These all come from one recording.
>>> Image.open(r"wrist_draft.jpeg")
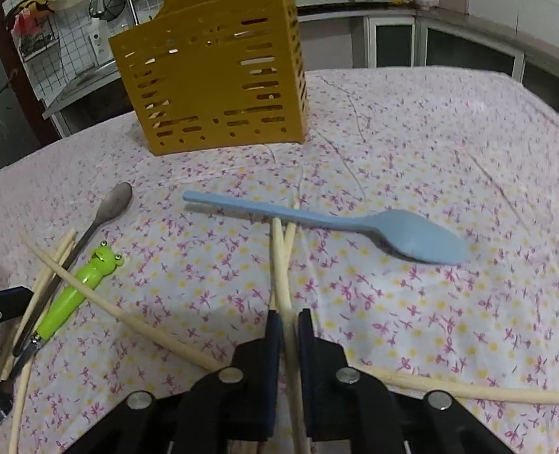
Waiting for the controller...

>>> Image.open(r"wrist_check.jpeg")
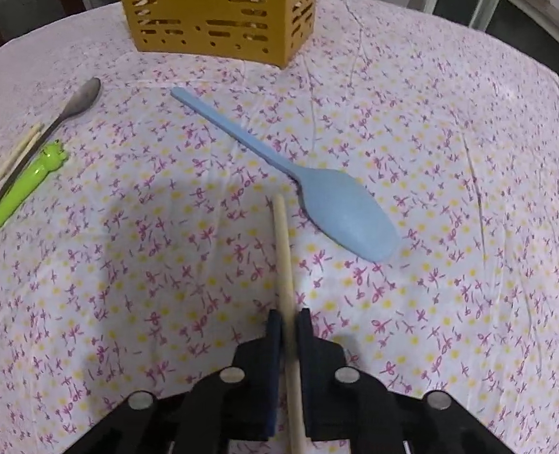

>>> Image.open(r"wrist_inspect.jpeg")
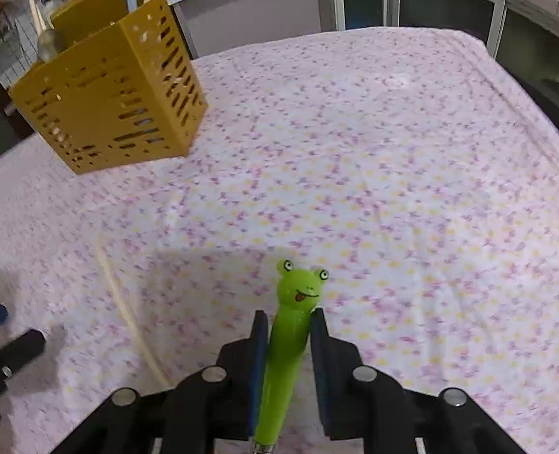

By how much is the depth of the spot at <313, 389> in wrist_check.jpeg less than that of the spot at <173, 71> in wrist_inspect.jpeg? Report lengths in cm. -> 13.1
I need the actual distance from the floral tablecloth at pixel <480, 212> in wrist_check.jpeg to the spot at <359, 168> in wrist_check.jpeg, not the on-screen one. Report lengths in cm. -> 7.6
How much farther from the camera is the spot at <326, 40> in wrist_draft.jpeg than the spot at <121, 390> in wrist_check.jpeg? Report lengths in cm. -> 89.4
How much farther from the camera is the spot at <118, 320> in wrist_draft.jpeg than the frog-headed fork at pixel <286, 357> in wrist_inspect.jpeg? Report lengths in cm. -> 4.3
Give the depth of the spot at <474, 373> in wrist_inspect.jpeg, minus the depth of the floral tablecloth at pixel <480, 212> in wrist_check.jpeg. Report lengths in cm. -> -2.9
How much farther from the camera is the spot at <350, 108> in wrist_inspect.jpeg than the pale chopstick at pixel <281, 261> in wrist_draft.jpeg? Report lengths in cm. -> 7.0
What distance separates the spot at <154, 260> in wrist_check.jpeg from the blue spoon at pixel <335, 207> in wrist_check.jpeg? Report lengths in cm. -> 9.0
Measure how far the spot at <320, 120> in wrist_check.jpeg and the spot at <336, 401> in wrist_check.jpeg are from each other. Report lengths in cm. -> 15.1
